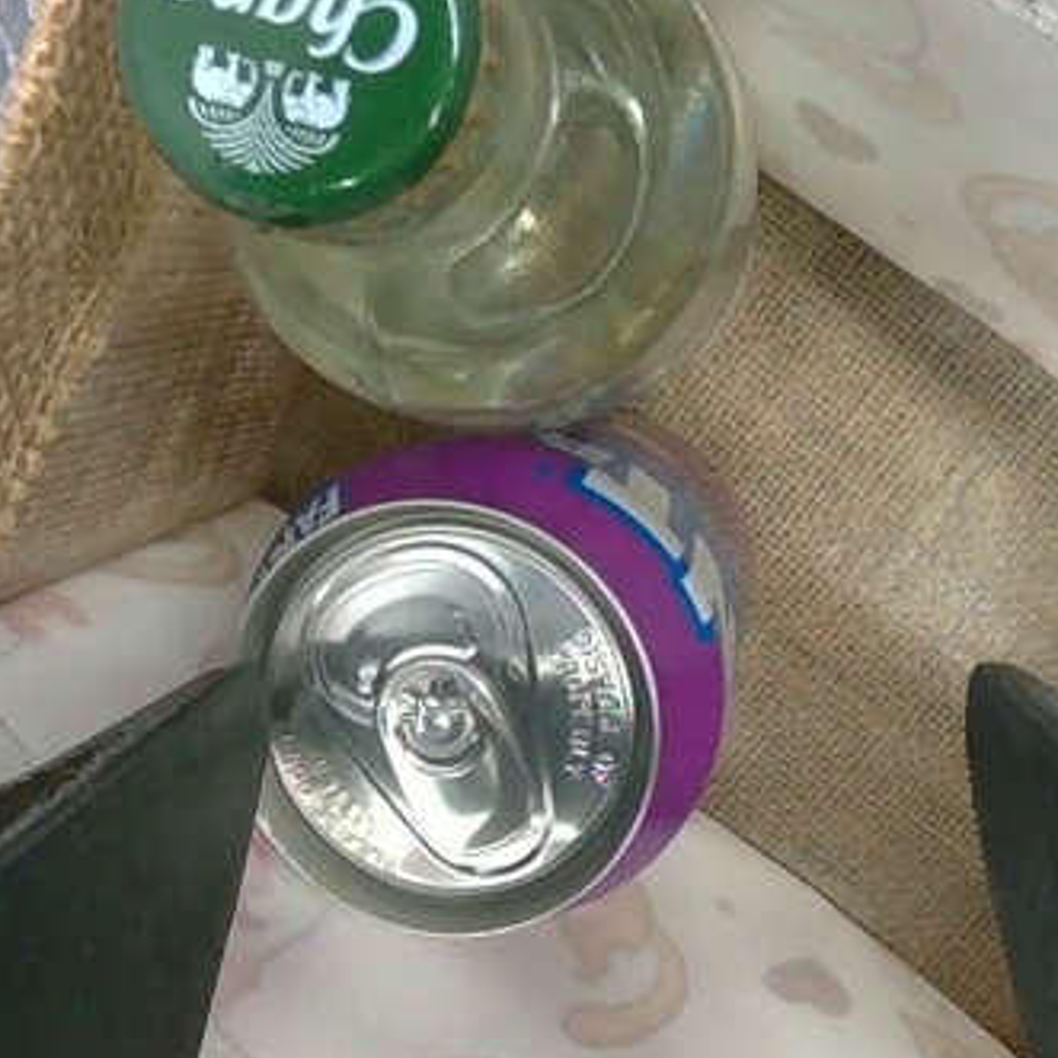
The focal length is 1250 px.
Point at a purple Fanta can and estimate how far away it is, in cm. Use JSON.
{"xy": [490, 621], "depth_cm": 14.6}
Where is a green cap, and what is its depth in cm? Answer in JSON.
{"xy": [298, 14], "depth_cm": 8.6}
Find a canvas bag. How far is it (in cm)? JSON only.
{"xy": [950, 513], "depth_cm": 25.1}
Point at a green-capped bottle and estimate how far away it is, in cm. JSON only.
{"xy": [455, 110], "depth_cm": 8.8}
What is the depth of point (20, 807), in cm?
9.9
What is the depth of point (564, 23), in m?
0.122
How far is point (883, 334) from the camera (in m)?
0.246
